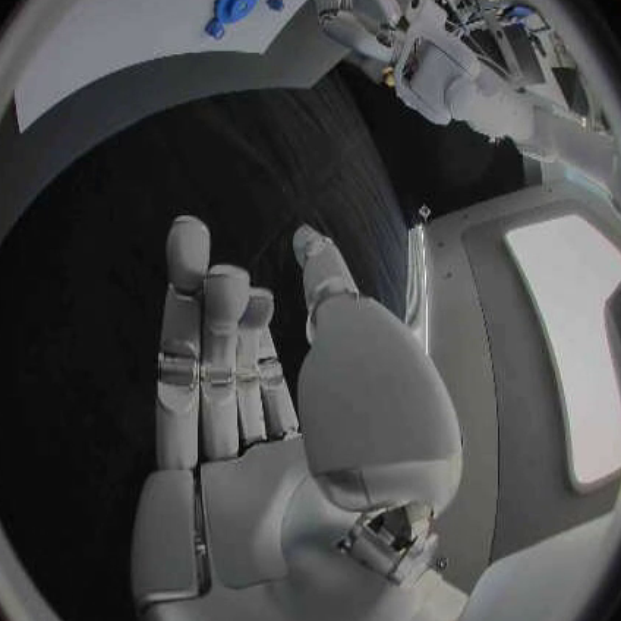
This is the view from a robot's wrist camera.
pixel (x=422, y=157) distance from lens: 2.0 metres
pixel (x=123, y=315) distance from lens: 0.3 metres
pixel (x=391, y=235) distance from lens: 1.9 metres
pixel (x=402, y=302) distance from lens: 1.7 metres
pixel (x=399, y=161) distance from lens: 2.2 metres
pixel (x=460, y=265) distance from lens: 1.7 metres
